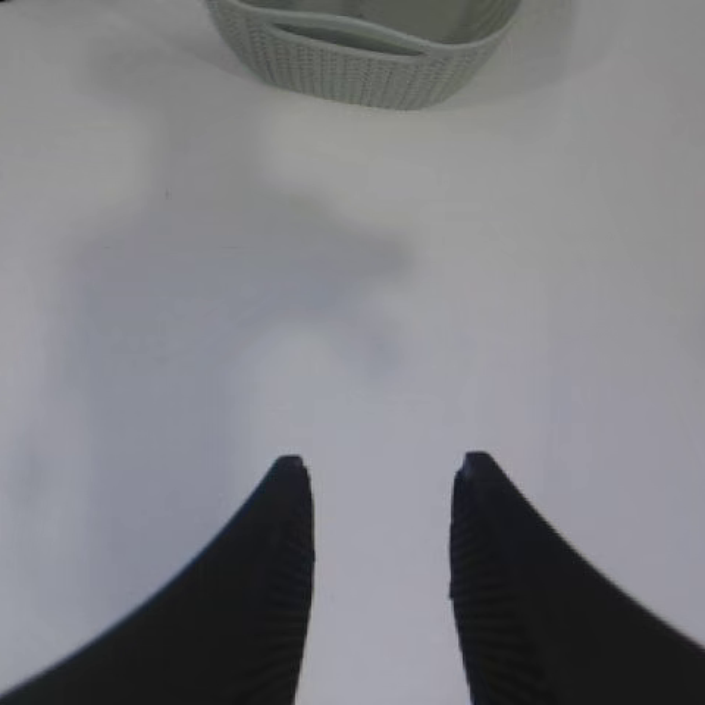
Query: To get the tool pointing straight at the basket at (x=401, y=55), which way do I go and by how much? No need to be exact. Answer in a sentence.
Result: Adjust 15 mm to the right and 50 mm up.
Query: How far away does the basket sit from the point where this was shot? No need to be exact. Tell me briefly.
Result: Maybe 324 mm.
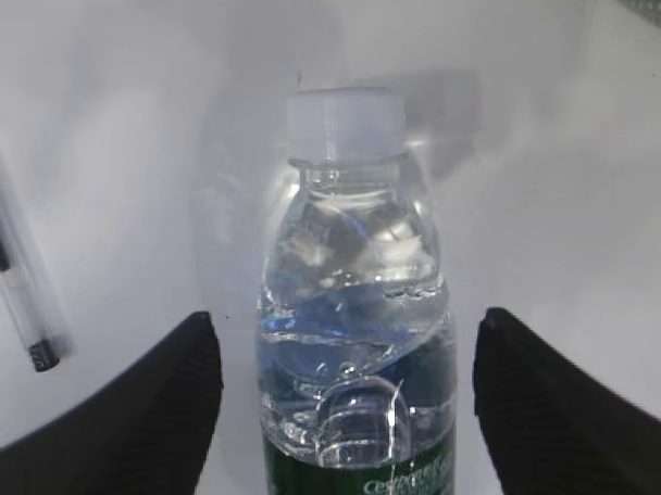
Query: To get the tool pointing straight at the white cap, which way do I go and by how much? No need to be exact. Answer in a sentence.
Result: Adjust 2 mm to the right and 28 mm up.
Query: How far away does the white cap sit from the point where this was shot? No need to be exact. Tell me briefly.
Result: Maybe 173 mm.
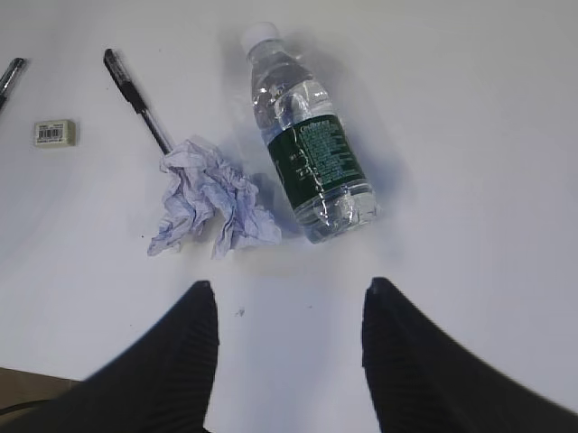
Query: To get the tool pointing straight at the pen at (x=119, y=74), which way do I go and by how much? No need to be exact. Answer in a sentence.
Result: Adjust 143 mm to the left and 11 mm up.
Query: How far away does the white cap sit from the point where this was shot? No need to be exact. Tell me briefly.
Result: Maybe 349 mm.
